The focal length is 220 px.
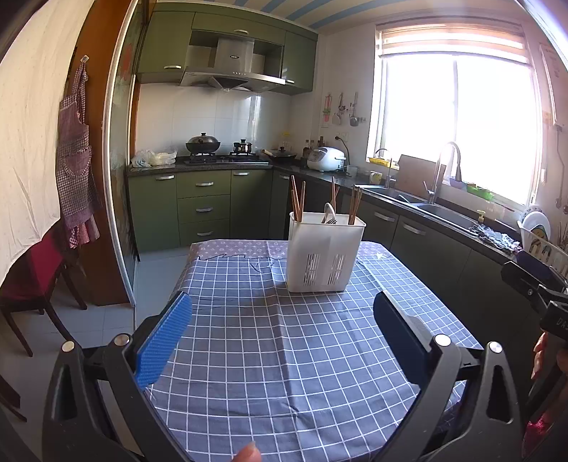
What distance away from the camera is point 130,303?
114.8cm

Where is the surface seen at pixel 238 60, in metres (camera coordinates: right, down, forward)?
(-0.423, -1.606, 1.589)

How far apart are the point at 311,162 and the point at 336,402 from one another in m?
1.810

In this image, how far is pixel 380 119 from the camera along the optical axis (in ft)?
5.337

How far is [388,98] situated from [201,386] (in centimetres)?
213.8

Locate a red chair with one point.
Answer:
(29,281)

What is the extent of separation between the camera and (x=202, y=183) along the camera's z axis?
1.701 m

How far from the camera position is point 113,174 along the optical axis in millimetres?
1017

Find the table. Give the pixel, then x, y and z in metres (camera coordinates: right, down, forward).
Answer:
(248, 356), at (-0.053, 0.189, 0.292)

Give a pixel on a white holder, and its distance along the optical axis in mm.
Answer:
[325, 252], 417 mm

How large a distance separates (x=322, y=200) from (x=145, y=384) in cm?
147.2

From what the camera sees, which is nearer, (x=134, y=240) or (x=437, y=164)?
(x=437, y=164)

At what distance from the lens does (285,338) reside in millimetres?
335

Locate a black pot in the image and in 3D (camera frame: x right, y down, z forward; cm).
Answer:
[203, 142], at (-69.0, -76.0, 170.9)

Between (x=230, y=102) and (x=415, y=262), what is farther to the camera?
(x=230, y=102)

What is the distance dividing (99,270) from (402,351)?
1528 millimetres

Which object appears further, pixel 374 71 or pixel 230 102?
pixel 230 102

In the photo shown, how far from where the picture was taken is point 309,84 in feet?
6.471

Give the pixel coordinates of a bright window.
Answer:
(460,123)

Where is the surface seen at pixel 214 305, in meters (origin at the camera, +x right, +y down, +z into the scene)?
(-0.132, 0.141, 0.388)

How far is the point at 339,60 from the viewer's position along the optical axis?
5.554 feet

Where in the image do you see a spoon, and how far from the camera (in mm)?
(329, 212), 436 mm

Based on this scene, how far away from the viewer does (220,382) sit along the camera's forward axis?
241mm
